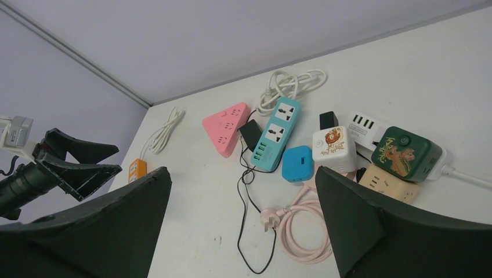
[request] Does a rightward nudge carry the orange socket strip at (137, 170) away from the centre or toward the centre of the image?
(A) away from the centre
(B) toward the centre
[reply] (B)
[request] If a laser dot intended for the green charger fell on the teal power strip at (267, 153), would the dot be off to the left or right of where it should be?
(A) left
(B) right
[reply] (A)
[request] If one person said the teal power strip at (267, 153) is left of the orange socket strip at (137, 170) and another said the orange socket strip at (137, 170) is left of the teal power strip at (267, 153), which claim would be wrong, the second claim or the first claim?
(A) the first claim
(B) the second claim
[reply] (A)
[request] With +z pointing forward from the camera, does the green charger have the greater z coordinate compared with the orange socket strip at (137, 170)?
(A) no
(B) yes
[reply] (A)
